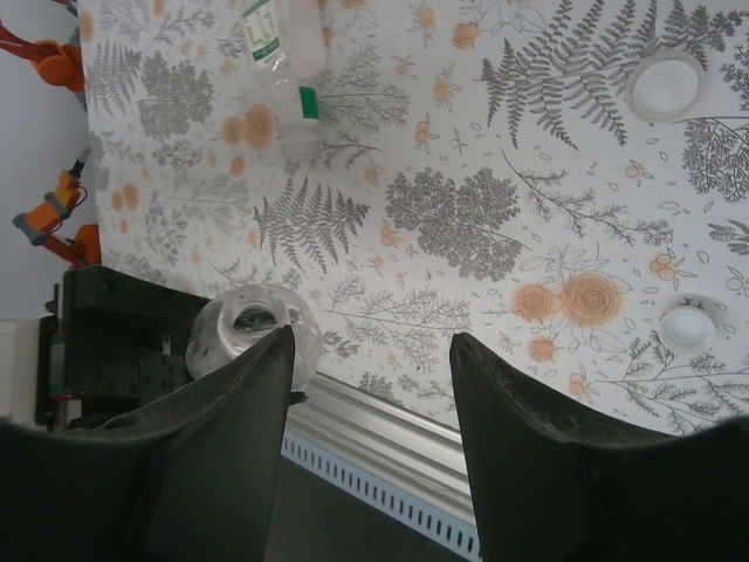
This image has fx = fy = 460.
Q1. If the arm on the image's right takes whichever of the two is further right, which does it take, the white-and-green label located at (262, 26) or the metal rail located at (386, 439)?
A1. the metal rail

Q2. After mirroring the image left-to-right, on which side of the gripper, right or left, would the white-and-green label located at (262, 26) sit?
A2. right

